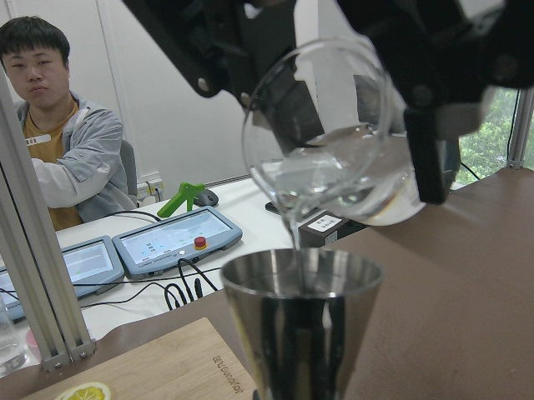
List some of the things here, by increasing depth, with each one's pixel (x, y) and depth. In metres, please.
- aluminum profile post: [30, 249], 0.475 m
- wooden cutting board: [192, 362], 0.523 m
- black box: [328, 227], 0.945 m
- green clamp: [187, 192], 1.143 m
- black computer mouse: [206, 197], 1.256 m

